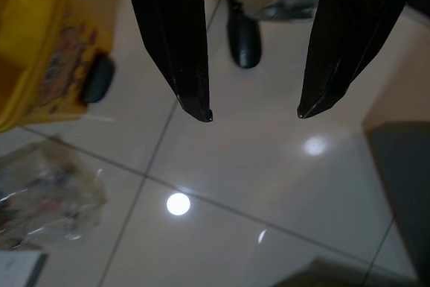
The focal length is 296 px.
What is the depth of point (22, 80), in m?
0.342
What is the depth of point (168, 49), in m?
0.072
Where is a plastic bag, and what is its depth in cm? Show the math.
Location: (44, 190)
Endpoints: (49, 141), (49, 244)
Apparent size = 244 - 141 = 103 px
True size ≈ 20.9 cm
Distance = focal length × true size / apparent size = 296 × 20.9 / 103 = 60.1 cm
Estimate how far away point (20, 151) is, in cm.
56.4
